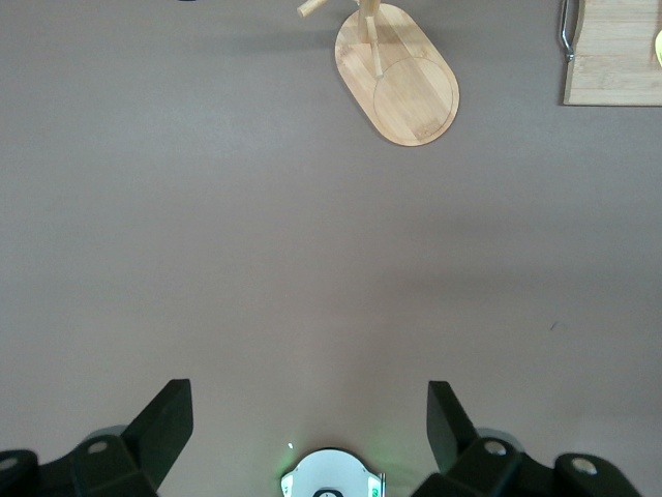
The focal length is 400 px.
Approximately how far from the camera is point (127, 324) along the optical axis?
2.323ft

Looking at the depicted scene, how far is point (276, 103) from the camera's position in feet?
2.043

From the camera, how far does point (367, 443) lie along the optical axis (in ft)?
2.444

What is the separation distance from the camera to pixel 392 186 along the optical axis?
2.114 feet

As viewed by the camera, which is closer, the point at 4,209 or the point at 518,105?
the point at 518,105

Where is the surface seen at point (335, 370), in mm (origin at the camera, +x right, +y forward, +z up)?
(2, 715, -209)

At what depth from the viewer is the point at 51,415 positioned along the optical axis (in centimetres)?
75.2

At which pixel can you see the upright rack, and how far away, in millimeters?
[398, 71], 598 millimeters

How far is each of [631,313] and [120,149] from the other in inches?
35.20

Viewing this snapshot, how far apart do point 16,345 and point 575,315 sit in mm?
995

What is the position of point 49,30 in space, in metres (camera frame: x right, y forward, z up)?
(-0.437, 0.610, 0.340)

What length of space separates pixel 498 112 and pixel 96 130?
0.635m

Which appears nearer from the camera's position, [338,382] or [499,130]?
[499,130]

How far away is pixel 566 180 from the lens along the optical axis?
0.634 meters

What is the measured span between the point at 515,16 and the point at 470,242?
1.127 feet

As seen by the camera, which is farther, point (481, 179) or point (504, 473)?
point (481, 179)

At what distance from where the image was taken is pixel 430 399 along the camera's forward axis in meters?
0.147

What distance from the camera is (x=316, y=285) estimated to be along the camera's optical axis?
683 mm
